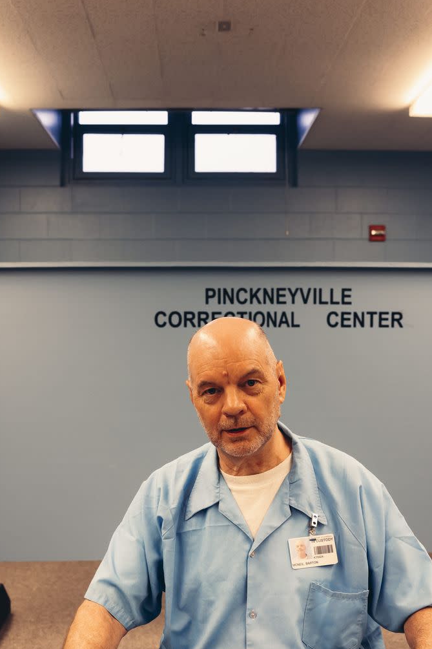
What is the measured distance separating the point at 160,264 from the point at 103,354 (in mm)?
408

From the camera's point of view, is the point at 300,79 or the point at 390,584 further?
the point at 300,79

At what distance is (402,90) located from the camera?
347 cm

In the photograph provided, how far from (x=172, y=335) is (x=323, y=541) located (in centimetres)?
138

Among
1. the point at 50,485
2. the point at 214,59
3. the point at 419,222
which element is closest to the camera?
the point at 50,485

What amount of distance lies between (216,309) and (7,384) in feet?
2.77

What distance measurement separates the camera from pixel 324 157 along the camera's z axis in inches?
175

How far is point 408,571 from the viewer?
995 millimetres

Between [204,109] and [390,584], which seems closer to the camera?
[390,584]

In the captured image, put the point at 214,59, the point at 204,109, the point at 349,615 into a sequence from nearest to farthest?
1. the point at 349,615
2. the point at 214,59
3. the point at 204,109

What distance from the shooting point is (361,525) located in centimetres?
103

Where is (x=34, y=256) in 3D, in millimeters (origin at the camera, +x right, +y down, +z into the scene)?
(-1330, -489, 4385)

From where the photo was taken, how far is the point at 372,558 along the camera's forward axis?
3.36ft

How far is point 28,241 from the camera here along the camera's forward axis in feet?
14.4

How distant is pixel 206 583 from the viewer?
1.01 metres

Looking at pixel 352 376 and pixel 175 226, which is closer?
pixel 352 376

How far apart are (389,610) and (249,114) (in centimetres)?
414

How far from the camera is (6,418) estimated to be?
223 cm

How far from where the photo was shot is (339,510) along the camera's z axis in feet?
3.43

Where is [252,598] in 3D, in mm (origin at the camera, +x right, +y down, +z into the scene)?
(62, 468, 978)

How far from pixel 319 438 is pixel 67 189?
116 inches

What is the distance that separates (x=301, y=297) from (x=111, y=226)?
2.44 meters

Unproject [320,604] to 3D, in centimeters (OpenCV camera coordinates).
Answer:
(18, 48, 97)
